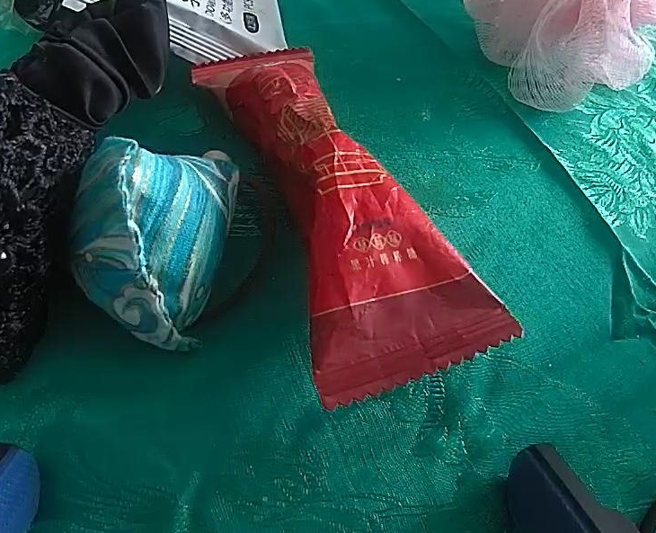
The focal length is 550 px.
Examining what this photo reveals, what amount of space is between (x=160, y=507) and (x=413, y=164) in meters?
0.126

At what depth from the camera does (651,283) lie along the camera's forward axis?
0.151 metres

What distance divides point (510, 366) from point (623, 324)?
0.136ft

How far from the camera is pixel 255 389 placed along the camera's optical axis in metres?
0.120

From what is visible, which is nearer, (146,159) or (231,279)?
(146,159)

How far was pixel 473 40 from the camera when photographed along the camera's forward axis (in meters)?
0.234

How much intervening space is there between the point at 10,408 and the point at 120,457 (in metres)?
0.031

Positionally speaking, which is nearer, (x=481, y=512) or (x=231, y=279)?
(x=481, y=512)

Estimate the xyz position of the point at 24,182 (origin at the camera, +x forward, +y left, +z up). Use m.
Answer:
(0.095, 0.058, 0.017)

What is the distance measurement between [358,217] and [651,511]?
99 mm

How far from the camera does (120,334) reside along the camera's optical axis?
0.125 m

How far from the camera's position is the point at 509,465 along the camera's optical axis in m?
0.113

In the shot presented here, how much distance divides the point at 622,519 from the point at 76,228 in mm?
119

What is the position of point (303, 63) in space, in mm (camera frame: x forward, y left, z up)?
(168, 7, 65)

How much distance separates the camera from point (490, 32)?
0.677 feet

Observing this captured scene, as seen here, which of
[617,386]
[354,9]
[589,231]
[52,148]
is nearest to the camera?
[52,148]

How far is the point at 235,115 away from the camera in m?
0.169

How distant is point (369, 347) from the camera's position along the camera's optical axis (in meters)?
0.104

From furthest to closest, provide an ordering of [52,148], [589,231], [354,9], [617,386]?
[354,9], [589,231], [617,386], [52,148]

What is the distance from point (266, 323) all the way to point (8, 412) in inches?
2.59

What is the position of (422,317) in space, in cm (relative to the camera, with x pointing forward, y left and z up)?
(10.8, -1.9, -1.0)

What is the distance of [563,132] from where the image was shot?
0.195m
